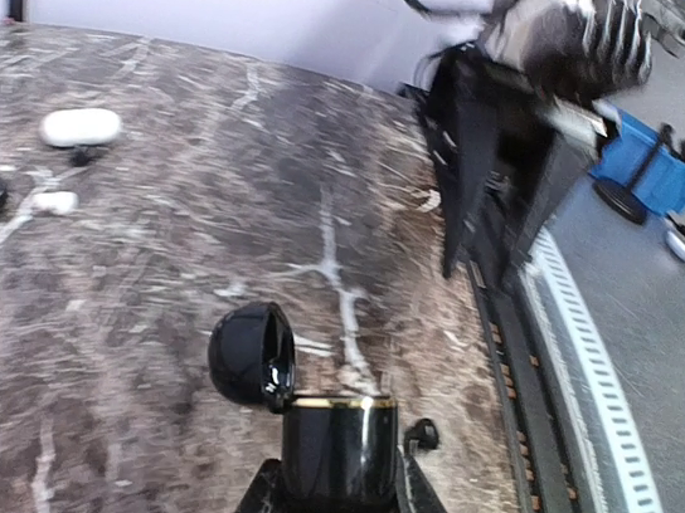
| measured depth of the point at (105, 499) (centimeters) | 14.3 |
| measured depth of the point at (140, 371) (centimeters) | 19.4 |
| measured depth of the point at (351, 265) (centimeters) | 30.1 |
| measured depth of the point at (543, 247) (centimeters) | 40.2 |
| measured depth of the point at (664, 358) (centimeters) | 33.0 |
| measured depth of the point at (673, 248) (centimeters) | 53.3 |
